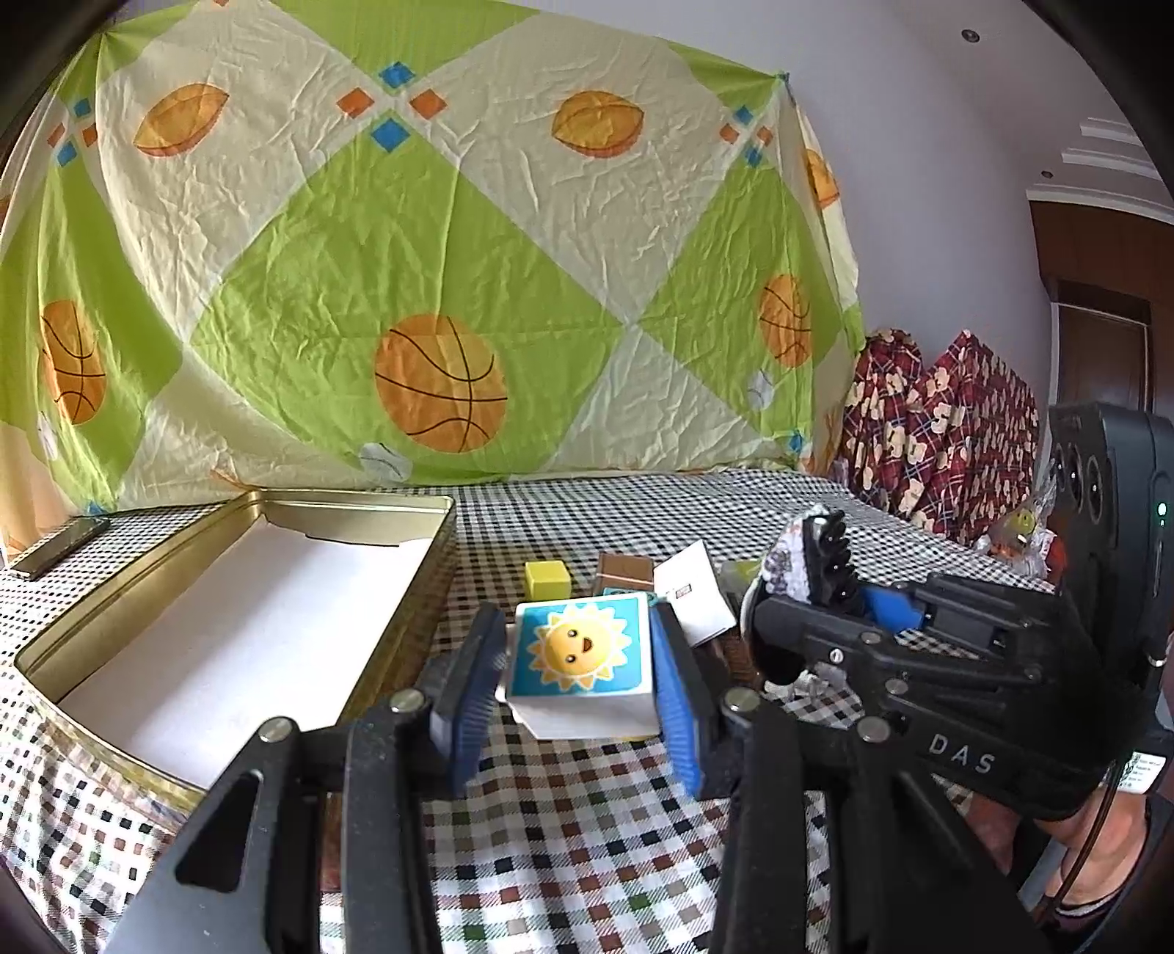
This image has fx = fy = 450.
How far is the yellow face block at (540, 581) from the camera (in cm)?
27.4
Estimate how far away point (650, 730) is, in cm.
11.4
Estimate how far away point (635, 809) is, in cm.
14.4
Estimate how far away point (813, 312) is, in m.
0.679
